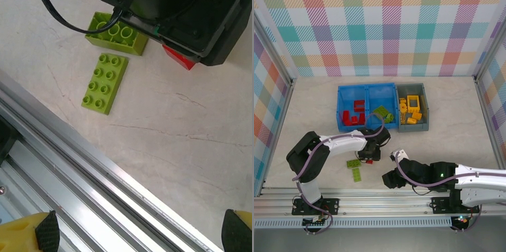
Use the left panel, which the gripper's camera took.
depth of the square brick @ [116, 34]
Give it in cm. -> About 27.3 cm
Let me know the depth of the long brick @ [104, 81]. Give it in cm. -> About 28.2 cm
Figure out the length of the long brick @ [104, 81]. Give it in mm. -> About 63 mm
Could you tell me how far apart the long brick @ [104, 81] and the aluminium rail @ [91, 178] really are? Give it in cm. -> About 10.3 cm
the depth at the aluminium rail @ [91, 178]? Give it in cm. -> About 27.9 cm
